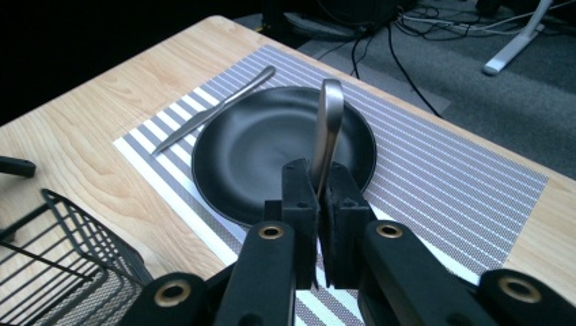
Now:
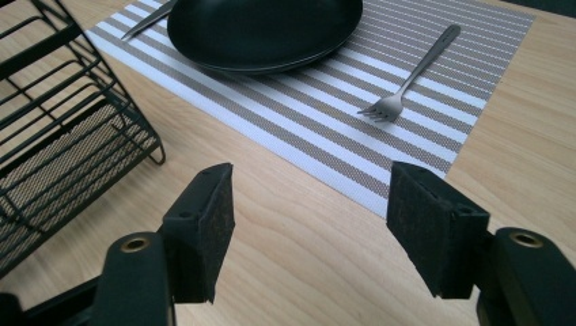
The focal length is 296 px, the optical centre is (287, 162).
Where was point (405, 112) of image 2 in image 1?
hidden
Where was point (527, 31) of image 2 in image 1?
[538, 198]
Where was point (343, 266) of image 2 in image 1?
out of view
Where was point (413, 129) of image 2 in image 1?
hidden
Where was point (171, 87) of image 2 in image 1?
[189, 220]
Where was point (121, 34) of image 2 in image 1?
[152, 148]
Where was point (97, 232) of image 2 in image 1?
out of view
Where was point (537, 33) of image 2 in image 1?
[548, 201]
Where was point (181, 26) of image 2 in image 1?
[204, 156]
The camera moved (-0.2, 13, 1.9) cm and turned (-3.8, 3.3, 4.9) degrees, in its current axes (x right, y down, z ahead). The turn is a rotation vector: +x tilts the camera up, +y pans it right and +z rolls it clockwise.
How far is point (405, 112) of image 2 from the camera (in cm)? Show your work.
In image 1: hidden, so can't triangulate
Depth ≈ 26.2 cm
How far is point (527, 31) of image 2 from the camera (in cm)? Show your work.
In image 1: (538, 198)
Lens distortion: small
Without the rotation = (538, 198) rotated by (3.8, -3.3, -4.9) degrees = (510, 157)
Disparity in y = 157 - 31 = 126 px
Pixels from centre = 157 - 162 = -5 px
Depth = (focal length · move down - pixels from centre · move ahead) / disparity = (296 · 13 - (-5) · 1.9) / 126 = (3848 - (-9.5)) / 126 = 3857.5 / 126 = 30.6 cm
